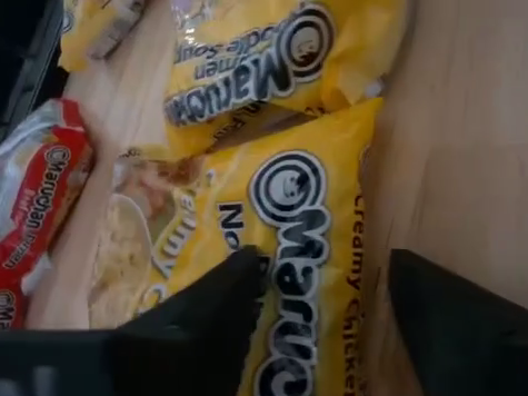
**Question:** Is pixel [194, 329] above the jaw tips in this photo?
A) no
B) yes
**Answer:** A) no

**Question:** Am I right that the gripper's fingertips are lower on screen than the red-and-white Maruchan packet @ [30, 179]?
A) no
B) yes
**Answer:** B) yes

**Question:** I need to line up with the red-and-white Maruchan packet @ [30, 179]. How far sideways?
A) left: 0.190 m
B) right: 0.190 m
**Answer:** A) left: 0.190 m

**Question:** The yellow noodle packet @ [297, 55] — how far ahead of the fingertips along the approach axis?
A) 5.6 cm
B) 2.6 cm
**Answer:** B) 2.6 cm

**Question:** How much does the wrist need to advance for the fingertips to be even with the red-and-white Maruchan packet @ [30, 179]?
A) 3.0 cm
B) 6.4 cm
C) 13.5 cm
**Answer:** C) 13.5 cm

